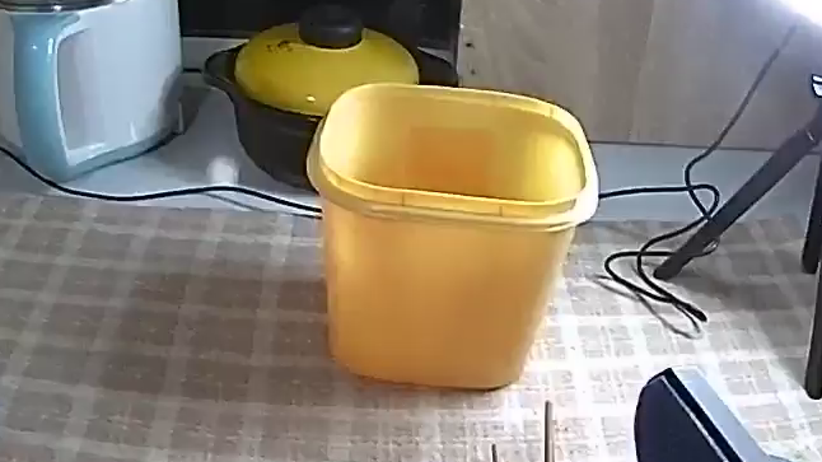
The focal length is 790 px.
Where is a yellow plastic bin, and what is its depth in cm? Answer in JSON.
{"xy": [454, 233], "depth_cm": 36.6}
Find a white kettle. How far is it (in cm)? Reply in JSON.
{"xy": [85, 55], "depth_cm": 56.8}
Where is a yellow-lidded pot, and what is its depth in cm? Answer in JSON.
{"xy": [327, 68], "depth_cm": 57.7}
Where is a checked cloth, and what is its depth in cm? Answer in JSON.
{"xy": [111, 360], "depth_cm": 44.8}
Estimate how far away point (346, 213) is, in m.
0.38
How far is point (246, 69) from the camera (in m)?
0.60
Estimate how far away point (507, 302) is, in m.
0.39
